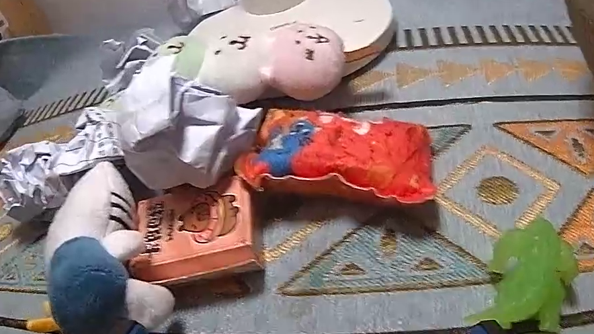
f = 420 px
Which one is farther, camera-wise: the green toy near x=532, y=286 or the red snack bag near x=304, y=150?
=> The red snack bag.
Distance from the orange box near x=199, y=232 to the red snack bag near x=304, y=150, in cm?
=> About 5.6 centimeters.
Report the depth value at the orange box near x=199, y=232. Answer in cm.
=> About 16.8 centimeters.
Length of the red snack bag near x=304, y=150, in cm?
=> About 8.1 centimeters.
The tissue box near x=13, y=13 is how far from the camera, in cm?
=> About 31.1 centimeters.
